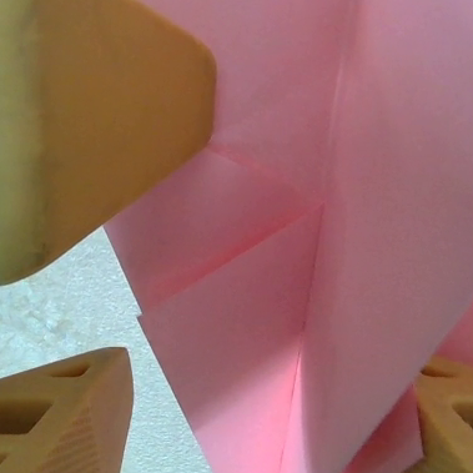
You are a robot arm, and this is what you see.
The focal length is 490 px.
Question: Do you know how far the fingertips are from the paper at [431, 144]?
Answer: About 5.4 cm.

